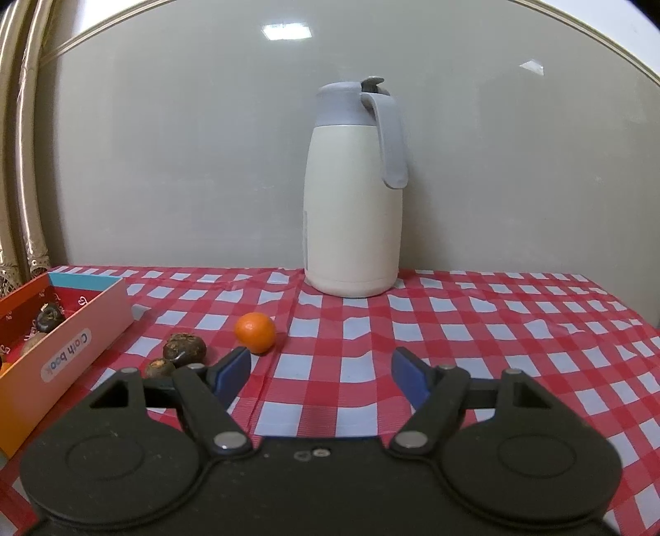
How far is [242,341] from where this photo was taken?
26.8 centimetres

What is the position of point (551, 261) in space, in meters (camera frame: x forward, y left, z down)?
(0.472, -0.443, -0.034)

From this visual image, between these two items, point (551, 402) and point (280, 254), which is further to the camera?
point (280, 254)

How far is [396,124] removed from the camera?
0.914 feet

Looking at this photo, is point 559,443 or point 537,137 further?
point 537,137

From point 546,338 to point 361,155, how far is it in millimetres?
300

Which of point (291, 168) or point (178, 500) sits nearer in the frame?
point (178, 500)

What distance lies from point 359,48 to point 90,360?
551 millimetres

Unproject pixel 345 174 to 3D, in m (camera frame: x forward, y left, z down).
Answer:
(0.333, -0.027, -0.118)

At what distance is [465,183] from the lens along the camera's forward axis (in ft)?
1.458

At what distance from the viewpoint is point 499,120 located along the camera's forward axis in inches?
15.64

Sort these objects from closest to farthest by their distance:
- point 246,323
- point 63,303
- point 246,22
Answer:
point 246,323 < point 63,303 < point 246,22

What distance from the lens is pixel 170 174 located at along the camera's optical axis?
1.577 ft

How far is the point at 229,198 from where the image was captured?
0.490 m

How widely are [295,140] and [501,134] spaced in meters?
0.343

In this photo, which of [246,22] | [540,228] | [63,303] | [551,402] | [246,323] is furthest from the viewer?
[540,228]

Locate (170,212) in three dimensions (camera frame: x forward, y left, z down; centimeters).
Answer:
(50.7, 27.7, -12.3)

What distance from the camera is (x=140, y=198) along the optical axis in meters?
0.501

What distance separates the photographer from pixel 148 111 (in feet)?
1.436

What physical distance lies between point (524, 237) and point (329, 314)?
392 mm

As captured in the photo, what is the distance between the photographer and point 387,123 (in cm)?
27.7

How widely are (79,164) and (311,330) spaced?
2.037 feet

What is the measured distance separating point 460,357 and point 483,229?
0.966ft
